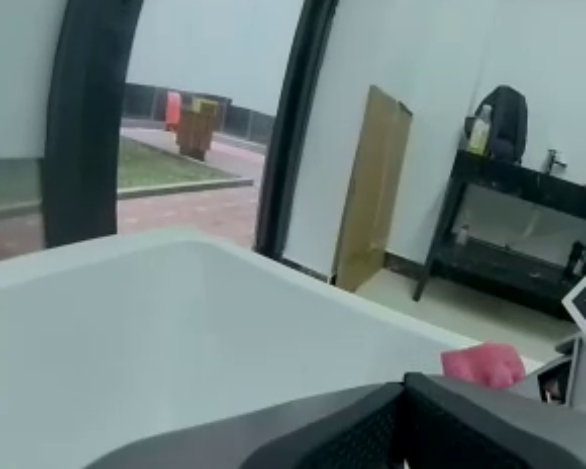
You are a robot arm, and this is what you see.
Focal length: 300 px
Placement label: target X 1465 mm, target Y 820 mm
Query: Please compute the straight-line distance between the point at <287, 205> and the point at <413, 209>. (Unit: meters) Tell me briefly.
Result: Approximately 0.73 metres.
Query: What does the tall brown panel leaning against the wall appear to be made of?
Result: Cardboard or wood
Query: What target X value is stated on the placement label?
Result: 1465 mm
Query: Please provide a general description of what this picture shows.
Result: The picture shows a white tub seen from above a gripper, with a pink item near its edge, a black table holding a dark bag and a bottle against a white wall, and an opening onto a paved area with grass.
Query: For this image, determine the depth of the point at <322, 178>. (Unit: meters) Tell me briefly.
Result: It's about 1.27 metres away.
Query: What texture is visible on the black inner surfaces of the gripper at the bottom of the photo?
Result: A fine, dotted or mesh-like texture
Query: Estimate the camera's range to the cloth near <483, 366>. (Unit: meters) Tell me briefly.
Result: 0.22 metres from the camera.
Query: I'd like the distance from the camera to the point at <413, 209>. (Unit: meters) Tell me briefly.
Result: Estimated at 1.62 metres.
